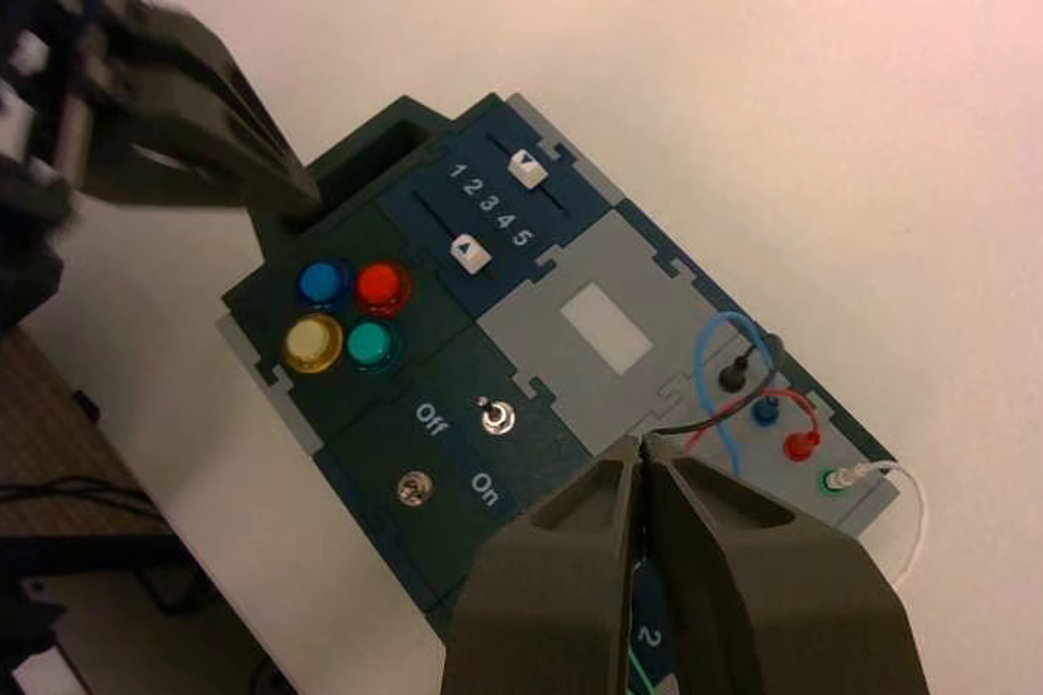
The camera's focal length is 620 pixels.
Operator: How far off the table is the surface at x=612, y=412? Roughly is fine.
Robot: 9 centimetres
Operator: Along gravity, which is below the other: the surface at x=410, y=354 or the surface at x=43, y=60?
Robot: the surface at x=410, y=354
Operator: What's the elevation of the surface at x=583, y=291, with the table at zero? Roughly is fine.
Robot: 9 centimetres
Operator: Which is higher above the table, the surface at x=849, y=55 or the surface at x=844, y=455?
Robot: the surface at x=844, y=455
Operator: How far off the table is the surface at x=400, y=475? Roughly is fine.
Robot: 9 centimetres
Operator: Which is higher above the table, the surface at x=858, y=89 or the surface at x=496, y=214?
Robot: the surface at x=496, y=214
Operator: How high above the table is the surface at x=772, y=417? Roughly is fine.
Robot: 9 centimetres
